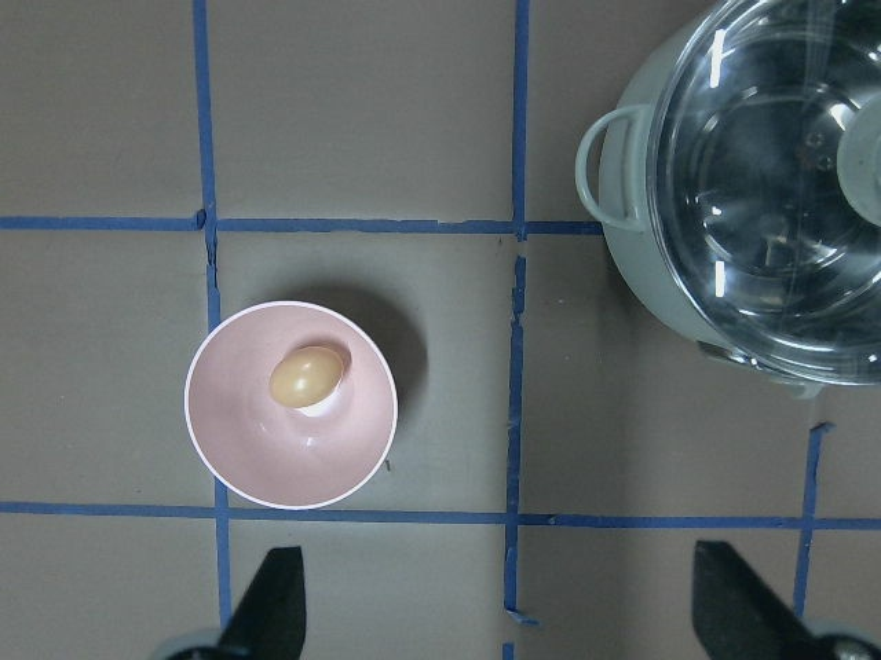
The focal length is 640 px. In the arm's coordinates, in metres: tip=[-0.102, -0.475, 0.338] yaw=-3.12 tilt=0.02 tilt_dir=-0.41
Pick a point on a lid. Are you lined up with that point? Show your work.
Lid: at (766, 138)
Where the gripper would land: (470, 358)
Offset right in the picture ≈ 0.201 m
Offset up in the picture ≈ 0.155 m
Picture right, in the arm's axes = (cos(yaw), sin(yaw)) = (cos(-3.12), sin(-3.12)) = (-1.000, -0.022)
Picture up, in the arm's axes = (-sin(yaw), cos(yaw)) = (0.022, -1.000)
Move = offset right × picture right + offset up × picture up = 0.201 × (-1.000, -0.022) + 0.155 × (0.022, -1.000) = (-0.198, -0.159) m
Goal = tip + move = (-0.102, -0.475) + (-0.198, -0.159) = (-0.300, -0.634) m
Length of the move = √((-0.198)² + (-0.159)²) = 0.254 m
Lined up (within 0.02 m)? 0.254 ≥ 0.02, so no
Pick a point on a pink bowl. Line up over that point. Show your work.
Pink bowl: at (285, 459)
Where the gripper would land: (470, 358)
Offset right in the picture ≈ -0.145 m
Offset up in the picture ≈ -0.072 m
Picture right, in the arm's axes = (cos(yaw), sin(yaw)) = (cos(-3.12), sin(-3.12)) = (-1.000, -0.022)
Picture up, in the arm's axes = (-sin(yaw), cos(yaw)) = (0.022, -1.000)
Move = offset right × picture right + offset up × picture up = -0.145 × (-1.000, -0.022) + (-0.072) × (0.022, -1.000) = (0.143, 0.075) m
Goal = tip + move = (-0.102, -0.475) + (0.143, 0.075) = (0.041, -0.400) m
Length of the move = √(0.143² + 0.075²) = 0.161 m
Already lined up (within 0.02 m)? 0.161 ≥ 0.02, so no
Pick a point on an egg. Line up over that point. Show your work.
Egg: at (307, 377)
Where the gripper would land: (470, 358)
Offset right in the picture ≈ -0.121 m
Offset up in the picture ≈ -0.005 m
Picture right, in the arm's axes = (cos(yaw), sin(yaw)) = (cos(-3.12), sin(-3.12)) = (-1.000, -0.022)
Picture up, in the arm's axes = (-sin(yaw), cos(yaw)) = (0.022, -1.000)
Move = offset right × picture right + offset up × picture up = -0.121 × (-1.000, -0.022) + (-0.005) × (0.022, -1.000) = (0.121, 0.008) m
Goal = tip + move = (-0.102, -0.475) + (0.121, 0.008) = (0.019, -0.467) m
Length of the move = √(0.121² + 0.008²) = 0.121 m
Already lined up (within 0.02 m)? 0.121 ≥ 0.02, so no
